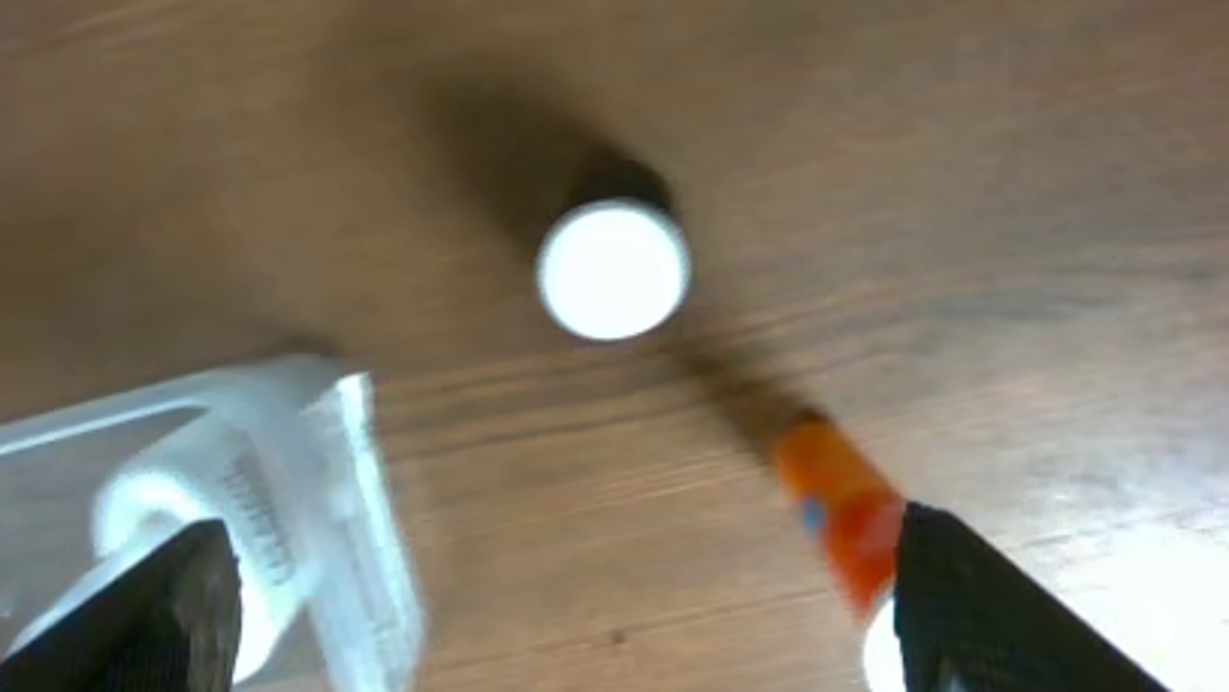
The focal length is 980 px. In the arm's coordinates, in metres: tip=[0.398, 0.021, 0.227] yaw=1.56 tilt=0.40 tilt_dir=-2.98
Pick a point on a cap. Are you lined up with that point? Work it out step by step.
Cap: at (614, 270)
Spot straight below the gripper: (581, 301)
Error right in the image ~ 0.010 m
Error up in the image ~ 0.020 m
Image right, in the arm's axes = (cos(yaw), sin(yaw)) = (cos(1.56), sin(1.56)) = (0.011, 1.000)
Image up, in the arm's axes = (-sin(yaw), cos(yaw)) = (-1.000, 0.011)
Move = error right * image right + error up * image up = 0.010 * (0.011, 1.000) + 0.020 * (-1.000, 0.011) = (-0.020, 0.010) m
Goal = tip + move = (0.398, 0.021) + (-0.020, 0.010) = (0.378, 0.031) m
Length of the move = sqrt((-0.020)**2 + 0.010**2) = 0.022 m
Lined up (within 0.02 m)? 0.022 >= 0.02, so no
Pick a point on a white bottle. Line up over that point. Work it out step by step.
White bottle: at (264, 545)
Spot straight below the gripper: (581, 301)
Error right in the image ~ -0.076 m
Error up in the image ~ -0.052 m
Image right, in the arm's axes = (cos(yaw), sin(yaw)) = (cos(1.56), sin(1.56)) = (0.011, 1.000)
Image up, in the arm's axes = (-sin(yaw), cos(yaw)) = (-1.000, 0.011)
Move = error right * image right + error up * image up = -0.076 * (0.011, 1.000) + (-0.052) * (-1.000, 0.011) = (0.051, -0.077) m
Goal = tip + move = (0.398, 0.021) + (0.051, -0.077) = (0.449, -0.056) m
Length of the move = sqrt(0.051**2 + (-0.077)**2) = 0.092 m
Lined up already (within 0.02 m)? 0.092 >= 0.02, so no
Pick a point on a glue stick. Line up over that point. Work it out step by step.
Glue stick: at (837, 509)
Spot straight below the gripper: (581, 301)
Error right in the image ~ 0.069 m
Error up in the image ~ -0.045 m
Image right, in the arm's axes = (cos(yaw), sin(yaw)) = (cos(1.56), sin(1.56)) = (0.011, 1.000)
Image up, in the arm's axes = (-sin(yaw), cos(yaw)) = (-1.000, 0.011)
Move = error right * image right + error up * image up = 0.069 * (0.011, 1.000) + (-0.045) * (-1.000, 0.011) = (0.046, 0.069) m
Goal = tip + move = (0.398, 0.021) + (0.046, 0.069) = (0.444, 0.090) m
Length of the move = sqrt(0.046**2 + 0.069**2) = 0.083 m
Lined up already (within 0.02 m)? 0.083 >= 0.02, so no
